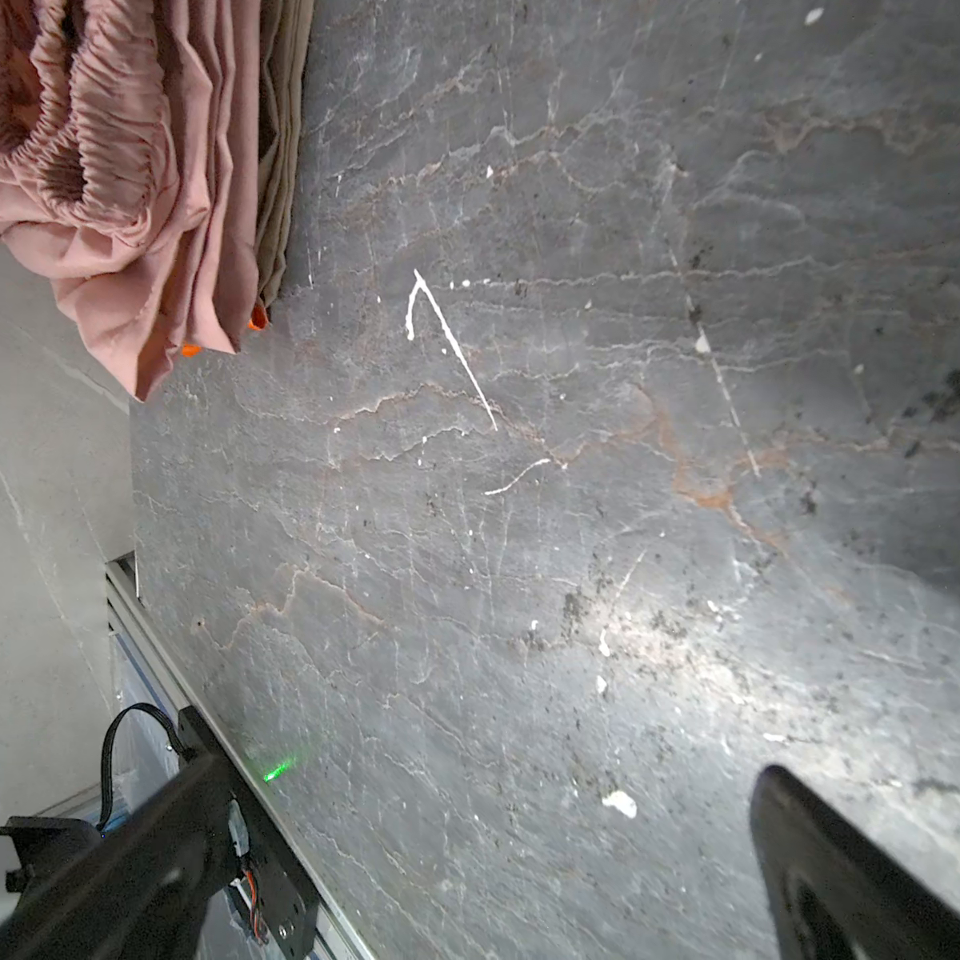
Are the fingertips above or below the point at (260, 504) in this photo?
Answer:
Below
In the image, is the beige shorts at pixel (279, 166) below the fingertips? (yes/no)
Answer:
No
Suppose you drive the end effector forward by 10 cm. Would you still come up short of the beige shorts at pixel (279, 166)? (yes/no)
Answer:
Yes
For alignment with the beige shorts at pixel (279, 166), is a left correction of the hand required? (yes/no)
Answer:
Yes
